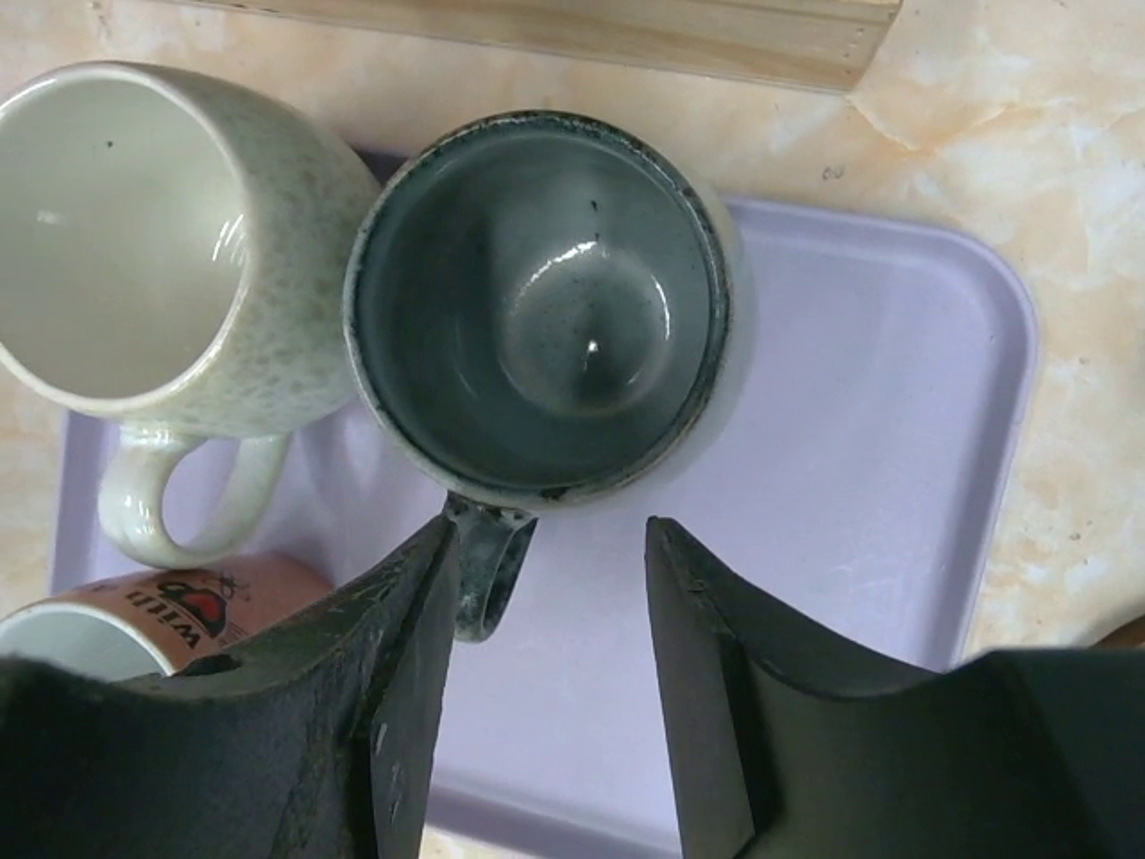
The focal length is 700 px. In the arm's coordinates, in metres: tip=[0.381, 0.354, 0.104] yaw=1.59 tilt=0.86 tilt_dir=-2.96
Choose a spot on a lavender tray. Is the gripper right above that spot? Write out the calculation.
Lavender tray: at (859, 448)
Where the gripper would land: (554, 530)
Offset right in the image ≈ 0.079 m
Offset up in the image ≈ 0.015 m
Image right, in the arm's axes = (cos(yaw), sin(yaw)) = (cos(1.59), sin(1.59)) = (-0.019, 1.000)
Image up, in the arm's axes = (-sin(yaw), cos(yaw)) = (-1.000, -0.019)
Move = offset right × image right + offset up × image up = 0.079 × (-0.019, 1.000) + 0.015 × (-1.000, -0.019) = (-0.017, 0.079) m
New position = tip + move = (0.381, 0.354) + (-0.017, 0.079) = (0.364, 0.433) m
Distance to move = √((-0.017)² + 0.079²) = 0.081 m
Lined up (within 0.02 m)? 0.081 ≥ 0.02, so no
